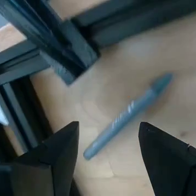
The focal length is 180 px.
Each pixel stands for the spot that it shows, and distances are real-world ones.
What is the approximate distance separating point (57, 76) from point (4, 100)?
0.139 ft

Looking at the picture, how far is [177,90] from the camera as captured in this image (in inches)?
4.19

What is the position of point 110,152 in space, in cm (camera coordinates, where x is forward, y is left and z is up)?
(13.8, -1.0, -4.2)

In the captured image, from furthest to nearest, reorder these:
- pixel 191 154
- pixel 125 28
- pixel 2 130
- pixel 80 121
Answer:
pixel 2 130, pixel 80 121, pixel 125 28, pixel 191 154

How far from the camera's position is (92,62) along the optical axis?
3.52 inches

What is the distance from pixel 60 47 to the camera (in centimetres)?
8.6

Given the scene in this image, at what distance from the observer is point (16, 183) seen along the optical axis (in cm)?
3.7

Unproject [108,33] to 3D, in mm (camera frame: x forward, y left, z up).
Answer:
(89, -5, 32)

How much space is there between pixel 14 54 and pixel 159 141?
0.096 m

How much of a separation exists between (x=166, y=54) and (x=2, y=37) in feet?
0.379

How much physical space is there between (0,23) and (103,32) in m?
0.087

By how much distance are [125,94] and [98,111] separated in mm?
24

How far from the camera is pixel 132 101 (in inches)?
4.64

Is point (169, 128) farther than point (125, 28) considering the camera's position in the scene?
Yes

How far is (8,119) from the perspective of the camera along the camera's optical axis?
0.131 meters

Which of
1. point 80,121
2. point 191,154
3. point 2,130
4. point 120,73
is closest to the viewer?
point 191,154

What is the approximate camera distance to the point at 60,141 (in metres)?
0.076

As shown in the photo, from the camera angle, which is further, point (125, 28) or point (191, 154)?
point (125, 28)

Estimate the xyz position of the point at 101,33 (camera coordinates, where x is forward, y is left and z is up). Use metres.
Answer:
(0.090, -0.002, 0.033)

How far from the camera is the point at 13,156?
0.168m

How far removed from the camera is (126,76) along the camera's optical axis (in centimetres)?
11.3

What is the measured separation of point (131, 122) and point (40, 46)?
0.076 metres

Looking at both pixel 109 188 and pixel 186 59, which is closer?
pixel 186 59
